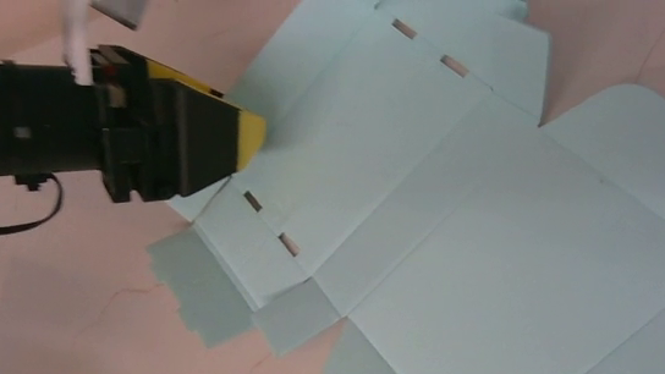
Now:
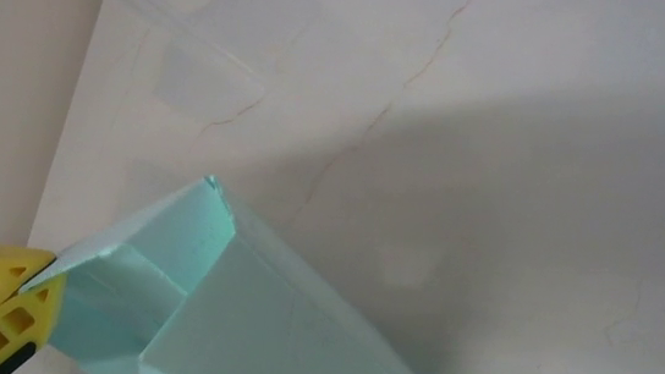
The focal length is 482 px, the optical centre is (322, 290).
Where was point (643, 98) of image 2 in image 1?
[514, 364]
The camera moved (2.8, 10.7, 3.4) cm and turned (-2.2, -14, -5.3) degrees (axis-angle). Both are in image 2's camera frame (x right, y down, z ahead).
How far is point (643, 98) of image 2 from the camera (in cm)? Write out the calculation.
Match in image 1: (514, 364)
Lens distortion: small
Without the rotation = (514, 364) rotated by (2.2, 14, 5.3) degrees = (658, 380)
Shift in y = 380 - 98 = 282 px
Pixels from centre = 380 - 290 = 90 px
Depth = (focal length × move down - pixels from centre × move ahead) / shift = (482 × 10.7 - 90 × 3.4) / 282 = (5157.4 - 306) / 282 = 4851.4 / 282 = 17.2 cm
